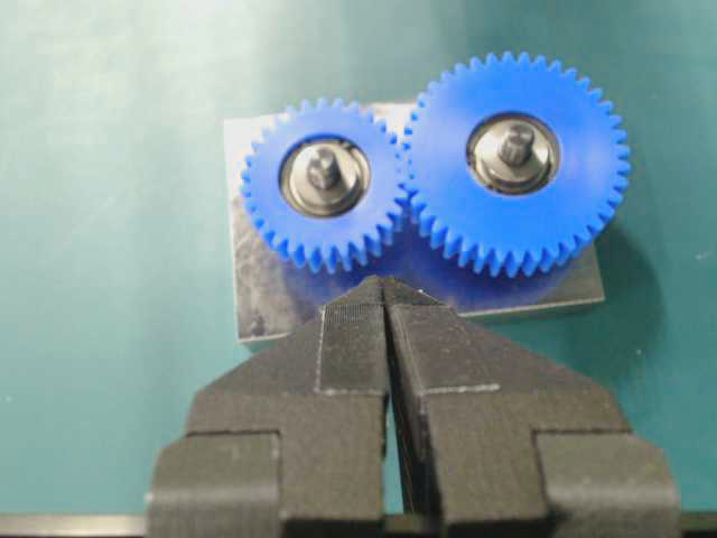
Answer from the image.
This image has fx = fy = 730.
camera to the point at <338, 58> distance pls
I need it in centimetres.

36

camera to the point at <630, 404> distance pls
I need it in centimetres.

31

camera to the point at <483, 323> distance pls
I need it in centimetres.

32

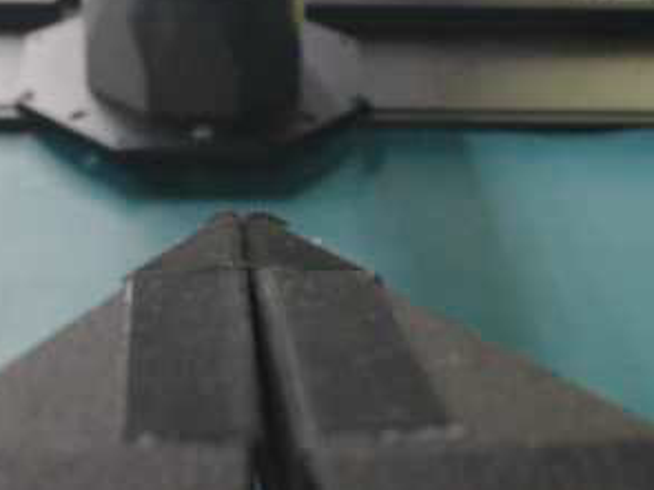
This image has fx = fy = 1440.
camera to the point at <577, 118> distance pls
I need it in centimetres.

67

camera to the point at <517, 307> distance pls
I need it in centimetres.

54

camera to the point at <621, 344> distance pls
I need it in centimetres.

52

